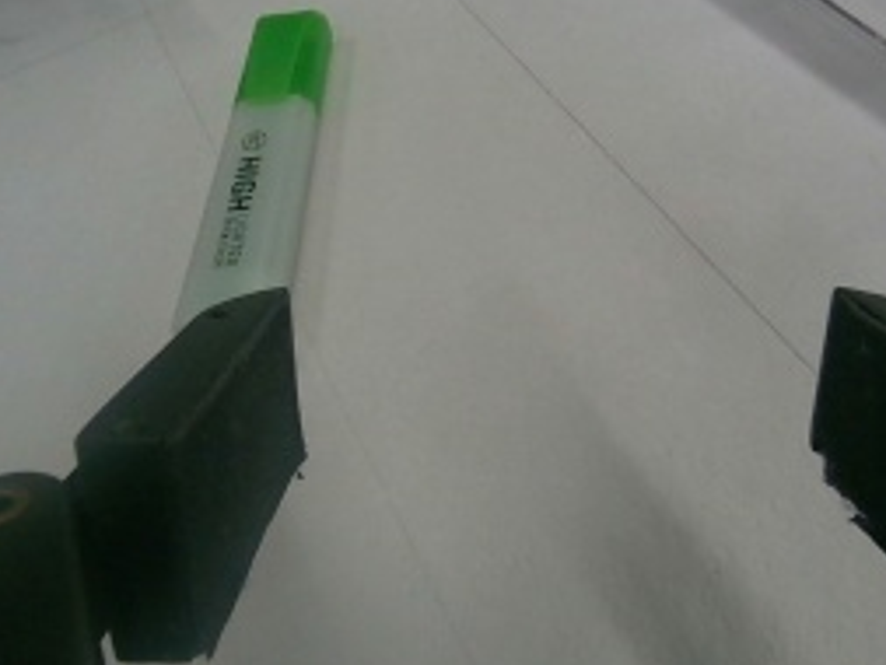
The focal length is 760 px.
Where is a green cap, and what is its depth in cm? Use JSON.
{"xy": [285, 68], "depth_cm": 21.8}
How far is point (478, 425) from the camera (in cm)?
16.6
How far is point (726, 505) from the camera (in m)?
0.15
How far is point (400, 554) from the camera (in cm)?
15.2
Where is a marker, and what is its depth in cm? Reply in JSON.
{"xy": [246, 253], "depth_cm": 18.1}
